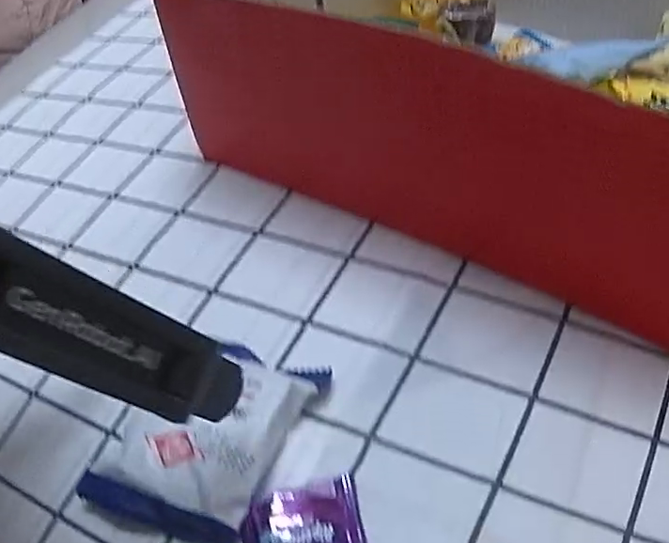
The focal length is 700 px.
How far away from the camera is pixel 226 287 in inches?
12.00

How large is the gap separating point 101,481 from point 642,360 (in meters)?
0.209

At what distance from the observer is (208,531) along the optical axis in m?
0.220

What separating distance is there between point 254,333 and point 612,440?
0.146 m

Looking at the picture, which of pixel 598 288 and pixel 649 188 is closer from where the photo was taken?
pixel 649 188

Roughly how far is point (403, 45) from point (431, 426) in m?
0.133

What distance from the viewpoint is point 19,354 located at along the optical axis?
11.9 cm

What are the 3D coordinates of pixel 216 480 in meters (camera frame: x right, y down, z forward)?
(-0.040, 0.069, 0.224)

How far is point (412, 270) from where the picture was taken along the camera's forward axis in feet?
0.975

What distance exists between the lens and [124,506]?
0.754ft

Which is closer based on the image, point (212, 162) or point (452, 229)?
point (452, 229)

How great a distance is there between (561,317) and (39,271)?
0.685 feet

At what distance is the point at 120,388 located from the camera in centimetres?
13.8

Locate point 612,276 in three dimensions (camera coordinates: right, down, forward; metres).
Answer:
(0.101, -0.001, 0.243)

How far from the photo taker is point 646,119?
0.184m

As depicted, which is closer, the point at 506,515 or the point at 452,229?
the point at 506,515

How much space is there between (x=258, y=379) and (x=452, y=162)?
106 millimetres

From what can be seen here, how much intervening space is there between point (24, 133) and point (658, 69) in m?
0.384

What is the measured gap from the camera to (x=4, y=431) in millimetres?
270

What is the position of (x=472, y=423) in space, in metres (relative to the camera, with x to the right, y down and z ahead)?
(0.049, 0.054, 0.242)

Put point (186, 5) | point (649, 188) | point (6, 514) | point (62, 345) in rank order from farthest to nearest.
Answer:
point (186, 5) → point (6, 514) → point (649, 188) → point (62, 345)

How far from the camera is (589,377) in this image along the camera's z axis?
0.815 feet

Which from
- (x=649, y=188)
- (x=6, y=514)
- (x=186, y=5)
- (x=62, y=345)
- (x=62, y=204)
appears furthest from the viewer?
(x=62, y=204)
